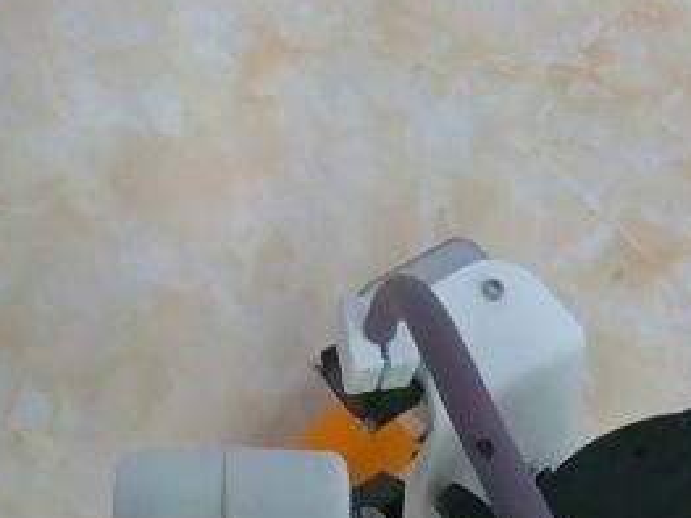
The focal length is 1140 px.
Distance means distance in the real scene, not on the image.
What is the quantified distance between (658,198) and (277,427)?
0.753ft

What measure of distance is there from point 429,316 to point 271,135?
0.225 metres

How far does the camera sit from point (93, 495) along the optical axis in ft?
1.294

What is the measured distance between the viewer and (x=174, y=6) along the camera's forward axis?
47.1 cm

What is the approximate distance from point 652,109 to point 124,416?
30.7cm

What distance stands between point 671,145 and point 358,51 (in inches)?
6.56

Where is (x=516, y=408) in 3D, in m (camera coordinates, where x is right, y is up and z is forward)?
(0.042, -0.038, 0.285)

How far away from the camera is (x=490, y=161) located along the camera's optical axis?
1.696ft

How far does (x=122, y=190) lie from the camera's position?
43.6 centimetres

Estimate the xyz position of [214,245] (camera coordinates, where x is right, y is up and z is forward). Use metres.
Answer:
(-0.052, 0.005, 0.445)

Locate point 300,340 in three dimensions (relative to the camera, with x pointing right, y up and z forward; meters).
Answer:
(-0.018, -0.033, 0.449)

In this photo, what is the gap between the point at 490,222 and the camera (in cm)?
50.7

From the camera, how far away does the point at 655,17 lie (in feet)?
1.933

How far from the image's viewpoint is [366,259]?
473 mm

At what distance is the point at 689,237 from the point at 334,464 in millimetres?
484

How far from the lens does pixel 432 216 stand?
1.621 ft

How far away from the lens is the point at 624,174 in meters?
0.549
